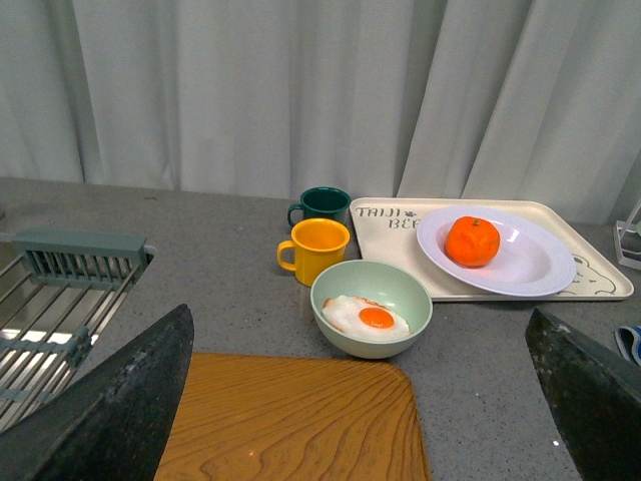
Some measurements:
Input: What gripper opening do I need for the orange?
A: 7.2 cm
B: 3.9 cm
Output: A
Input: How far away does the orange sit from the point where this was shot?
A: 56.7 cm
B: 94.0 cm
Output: A
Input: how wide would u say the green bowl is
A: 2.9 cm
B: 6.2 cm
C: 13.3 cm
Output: C
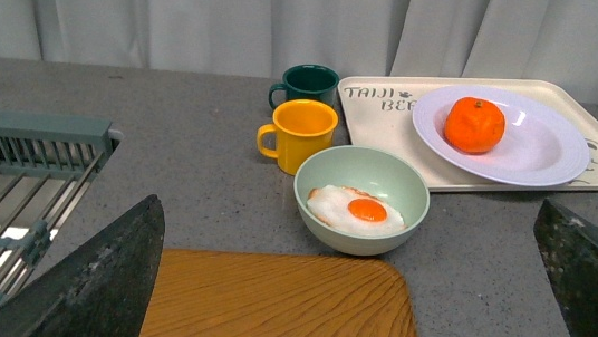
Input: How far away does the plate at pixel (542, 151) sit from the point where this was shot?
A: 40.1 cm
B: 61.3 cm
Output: B
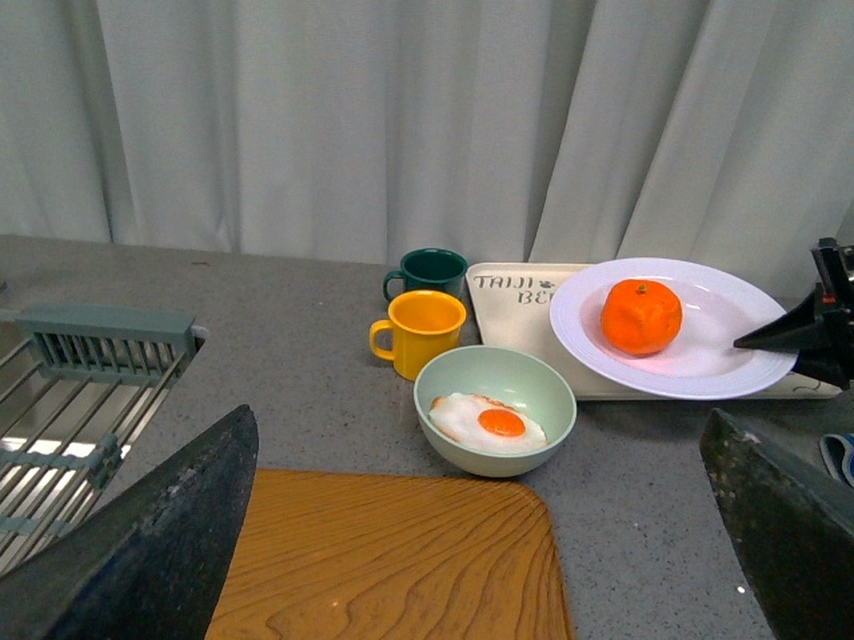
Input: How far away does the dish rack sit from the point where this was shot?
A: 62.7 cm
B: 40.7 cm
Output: A
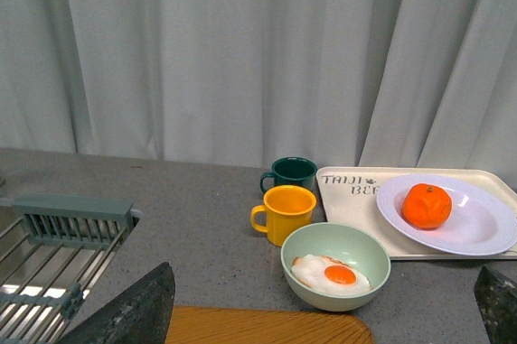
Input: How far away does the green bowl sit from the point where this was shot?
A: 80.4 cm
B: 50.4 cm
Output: B
